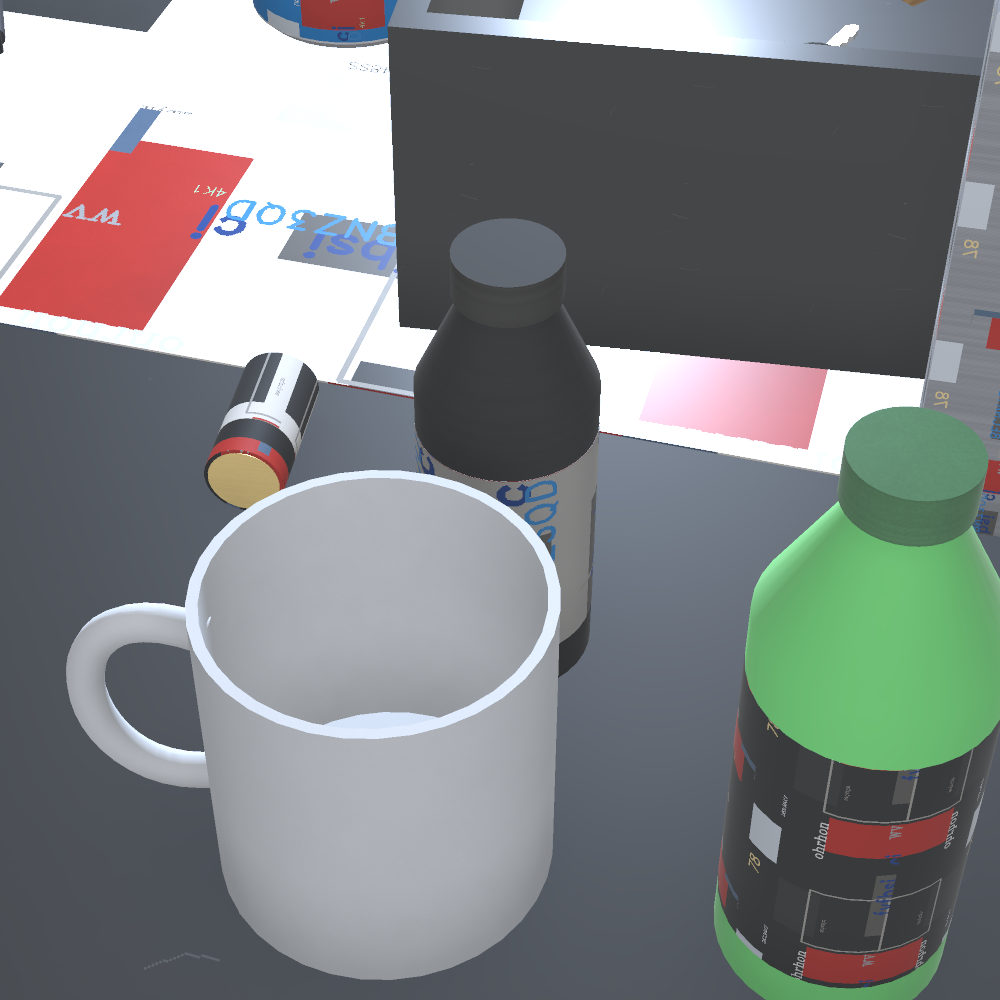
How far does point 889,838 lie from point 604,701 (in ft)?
0.473

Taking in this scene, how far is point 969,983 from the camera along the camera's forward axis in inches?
20.95

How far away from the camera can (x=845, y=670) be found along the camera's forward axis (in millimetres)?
445

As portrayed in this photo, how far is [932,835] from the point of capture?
476mm

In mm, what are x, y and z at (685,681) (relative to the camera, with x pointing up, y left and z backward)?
(-54, -55, -609)

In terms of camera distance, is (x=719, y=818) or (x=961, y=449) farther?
(x=719, y=818)

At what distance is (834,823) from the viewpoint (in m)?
0.472

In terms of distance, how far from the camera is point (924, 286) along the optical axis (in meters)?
0.684

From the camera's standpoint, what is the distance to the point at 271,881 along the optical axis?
20.39 inches

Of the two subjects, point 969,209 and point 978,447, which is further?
point 969,209

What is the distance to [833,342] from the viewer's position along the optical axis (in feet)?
2.315

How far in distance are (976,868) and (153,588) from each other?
0.259m

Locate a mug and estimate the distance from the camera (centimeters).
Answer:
(362, 650), 57.5 centimeters

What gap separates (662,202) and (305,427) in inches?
5.46

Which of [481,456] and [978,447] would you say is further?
[481,456]

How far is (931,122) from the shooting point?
0.642 meters

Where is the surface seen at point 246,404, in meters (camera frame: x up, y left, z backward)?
(0.031, 0.081, -0.662)

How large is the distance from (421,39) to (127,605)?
229 mm
